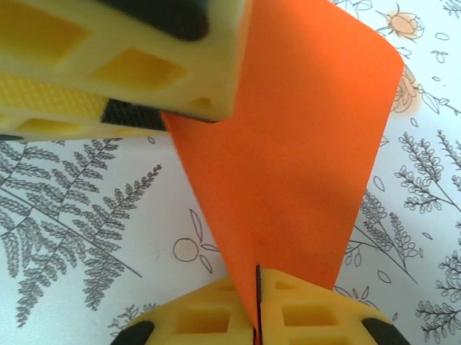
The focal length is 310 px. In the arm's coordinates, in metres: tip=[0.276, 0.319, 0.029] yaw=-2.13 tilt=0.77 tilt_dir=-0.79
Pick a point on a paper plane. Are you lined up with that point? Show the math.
Paper plane: pixel (298, 135)
Going straight down, the gripper lands at: (246, 282)
Gap right in the picture: about 0.020 m
Gap up in the picture: about 0.054 m
Picture right, in the arm's axes = (cos(yaw), sin(yaw)) = (cos(-2.13), sin(-2.13)) = (-0.531, -0.848)
Picture up, in the arm's axes = (-sin(yaw), cos(yaw)) = (0.848, -0.531)
Move = gap right * picture right + gap up * picture up = 0.020 * (-0.531, -0.848) + 0.054 * (0.848, -0.531) = (0.035, -0.046) m
Goal = tip + move = (0.276, 0.319) + (0.035, -0.046) = (0.311, 0.273) m
Distance to move = sqrt(0.035^2 + (-0.046)^2) = 0.058 m
Lined up (within 0.02 m)? 0.058 >= 0.02, so no
